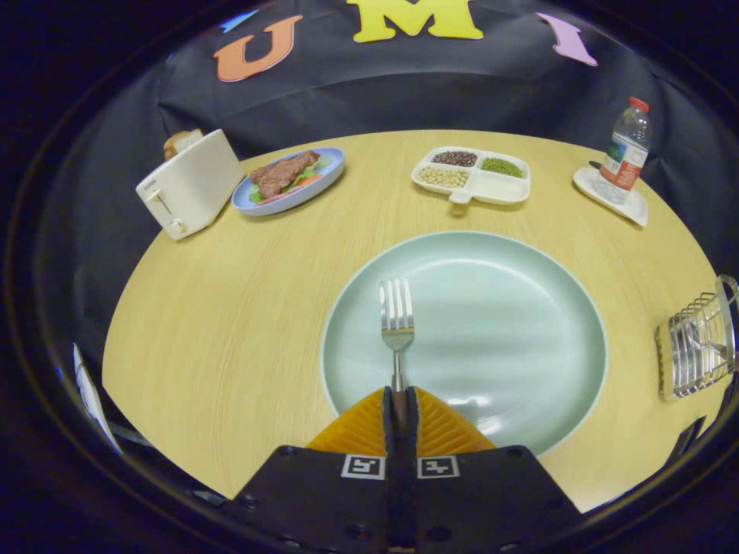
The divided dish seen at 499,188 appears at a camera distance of 27.2 cm.
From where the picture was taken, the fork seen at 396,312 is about 18.9 cm away.
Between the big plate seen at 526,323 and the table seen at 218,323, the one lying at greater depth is the table.
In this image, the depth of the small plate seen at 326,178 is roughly 32.2 cm.
